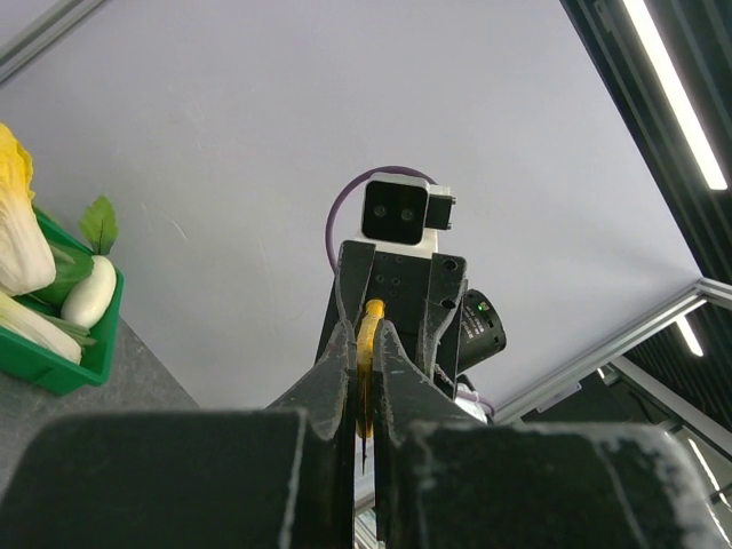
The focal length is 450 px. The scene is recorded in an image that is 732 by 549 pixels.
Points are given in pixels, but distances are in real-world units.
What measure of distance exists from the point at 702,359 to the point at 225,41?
14.470ft

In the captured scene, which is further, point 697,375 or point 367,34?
point 697,375

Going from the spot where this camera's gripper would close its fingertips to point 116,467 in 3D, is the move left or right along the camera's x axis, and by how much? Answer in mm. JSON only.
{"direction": "left", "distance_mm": 16}

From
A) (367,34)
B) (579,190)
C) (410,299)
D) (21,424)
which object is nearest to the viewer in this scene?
(21,424)

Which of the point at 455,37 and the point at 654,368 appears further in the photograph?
the point at 654,368

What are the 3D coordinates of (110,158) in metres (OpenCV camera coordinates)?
(-0.453, -0.202, 0.765)

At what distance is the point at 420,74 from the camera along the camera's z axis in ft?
2.484

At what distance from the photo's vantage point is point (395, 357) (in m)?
0.111

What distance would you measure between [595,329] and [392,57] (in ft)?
2.102

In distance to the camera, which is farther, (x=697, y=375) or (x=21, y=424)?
(x=697, y=375)

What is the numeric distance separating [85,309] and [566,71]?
33.72 inches

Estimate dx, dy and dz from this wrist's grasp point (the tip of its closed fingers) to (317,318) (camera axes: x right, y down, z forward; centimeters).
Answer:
(-10.4, 6.2, 70.6)

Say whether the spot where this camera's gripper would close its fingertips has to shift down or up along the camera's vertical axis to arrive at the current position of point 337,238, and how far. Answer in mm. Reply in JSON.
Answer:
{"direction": "up", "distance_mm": 87}

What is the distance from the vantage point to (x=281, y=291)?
2.750ft

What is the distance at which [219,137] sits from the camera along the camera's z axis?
76.8cm

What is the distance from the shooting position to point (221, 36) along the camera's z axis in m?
0.731

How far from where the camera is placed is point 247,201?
79.6 cm

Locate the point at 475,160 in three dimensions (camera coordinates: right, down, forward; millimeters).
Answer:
(181, -204, 795)

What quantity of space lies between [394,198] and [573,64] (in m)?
0.655

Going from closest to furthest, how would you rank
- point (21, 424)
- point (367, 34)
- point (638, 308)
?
point (21, 424) < point (367, 34) < point (638, 308)

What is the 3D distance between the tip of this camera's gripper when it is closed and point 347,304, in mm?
83

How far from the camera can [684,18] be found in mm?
2044

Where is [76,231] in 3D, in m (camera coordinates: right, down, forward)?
(-0.528, -0.078, 0.788)

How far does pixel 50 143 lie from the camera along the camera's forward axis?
29.65 inches

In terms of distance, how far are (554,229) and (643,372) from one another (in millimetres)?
4430

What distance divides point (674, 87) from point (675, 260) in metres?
1.749

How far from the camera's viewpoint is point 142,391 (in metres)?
0.722
